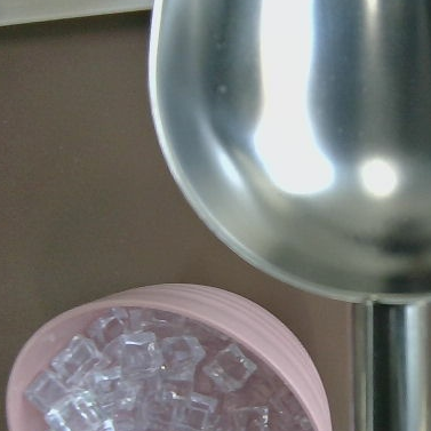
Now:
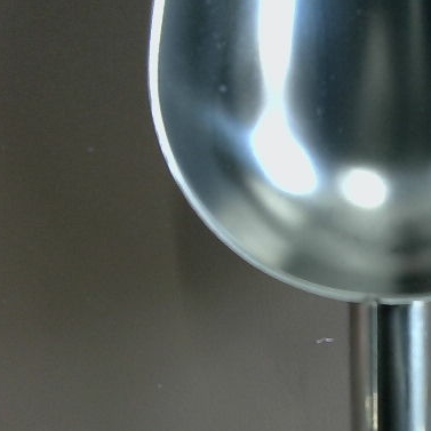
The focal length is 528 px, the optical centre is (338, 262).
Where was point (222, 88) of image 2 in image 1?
moved
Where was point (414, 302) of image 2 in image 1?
moved
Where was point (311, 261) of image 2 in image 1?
moved
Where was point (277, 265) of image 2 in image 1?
moved
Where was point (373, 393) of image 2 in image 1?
moved
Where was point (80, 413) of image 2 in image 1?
out of view
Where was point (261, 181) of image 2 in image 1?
moved
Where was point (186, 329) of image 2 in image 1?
out of view
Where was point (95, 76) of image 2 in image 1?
out of view
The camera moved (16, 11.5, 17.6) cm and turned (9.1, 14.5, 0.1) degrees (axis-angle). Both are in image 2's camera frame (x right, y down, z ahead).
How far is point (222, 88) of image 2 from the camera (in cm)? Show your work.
Same point in image 1: it moved, so can't triangulate
Estimated depth ≈ 12.1 cm
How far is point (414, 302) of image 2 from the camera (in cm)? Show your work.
Same point in image 1: it moved, so can't triangulate
Estimated depth ≈ 10.9 cm
